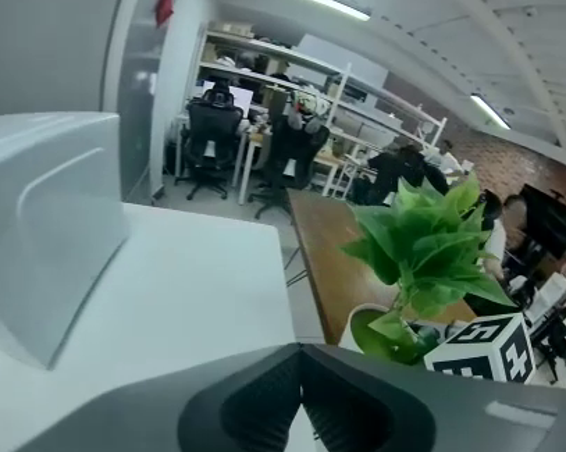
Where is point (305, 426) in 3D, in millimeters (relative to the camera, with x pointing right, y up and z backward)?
(24, -264, -206)

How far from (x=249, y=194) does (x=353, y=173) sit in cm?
152.5

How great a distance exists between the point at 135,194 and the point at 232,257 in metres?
0.704

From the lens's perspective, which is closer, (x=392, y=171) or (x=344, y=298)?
(x=344, y=298)

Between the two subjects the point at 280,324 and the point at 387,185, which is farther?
the point at 387,185

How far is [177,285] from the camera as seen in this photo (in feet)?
1.174

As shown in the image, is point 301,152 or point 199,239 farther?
point 301,152

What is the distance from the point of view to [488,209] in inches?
42.93

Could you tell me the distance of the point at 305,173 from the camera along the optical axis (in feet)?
6.860

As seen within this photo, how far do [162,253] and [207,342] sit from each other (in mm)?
223

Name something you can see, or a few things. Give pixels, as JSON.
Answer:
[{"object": "plant", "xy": [427, 246]}]

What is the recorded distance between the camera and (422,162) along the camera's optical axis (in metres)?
2.036

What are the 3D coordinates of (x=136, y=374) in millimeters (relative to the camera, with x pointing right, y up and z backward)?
(-199, -191, -211)

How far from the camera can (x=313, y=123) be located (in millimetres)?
1655

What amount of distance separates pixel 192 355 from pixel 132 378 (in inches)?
3.51

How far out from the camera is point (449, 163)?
2.855m

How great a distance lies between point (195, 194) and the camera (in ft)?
7.756

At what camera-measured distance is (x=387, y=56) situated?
2.875 meters
